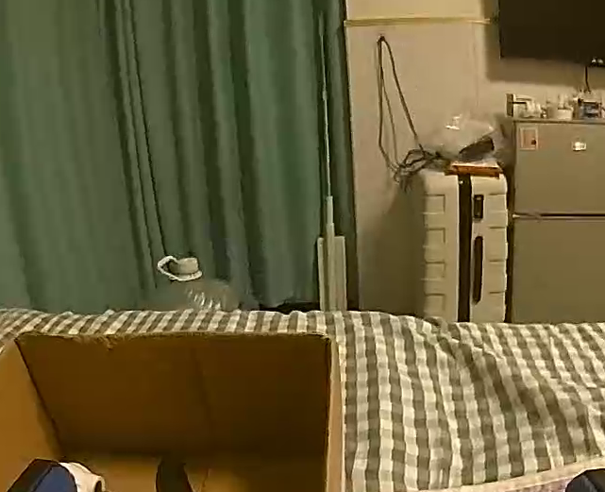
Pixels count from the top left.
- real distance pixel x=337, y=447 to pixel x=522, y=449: 17 cm
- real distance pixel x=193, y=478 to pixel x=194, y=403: 6 cm
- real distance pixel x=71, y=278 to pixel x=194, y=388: 167 cm
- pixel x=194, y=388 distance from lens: 37 cm
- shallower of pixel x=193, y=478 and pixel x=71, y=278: pixel x=193, y=478
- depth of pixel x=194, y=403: 37 cm
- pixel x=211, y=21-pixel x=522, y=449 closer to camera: pixel x=522, y=449
